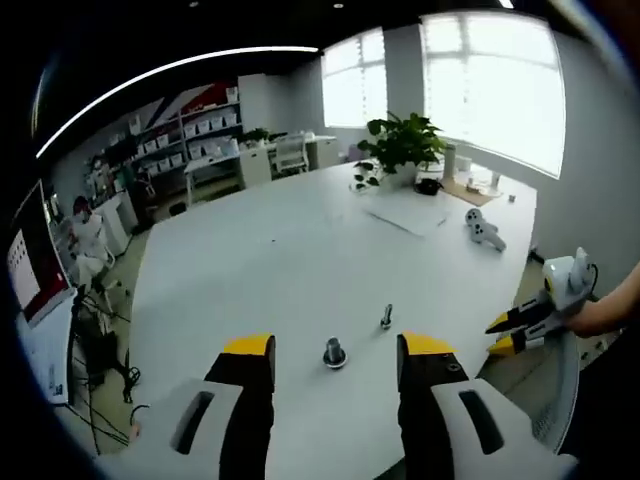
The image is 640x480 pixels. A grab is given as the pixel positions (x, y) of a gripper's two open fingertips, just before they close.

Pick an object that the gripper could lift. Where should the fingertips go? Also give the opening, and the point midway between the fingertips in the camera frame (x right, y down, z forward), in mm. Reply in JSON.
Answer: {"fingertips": [[321, 340], [346, 364]], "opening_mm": 55, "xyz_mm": [2, 158, 281]}

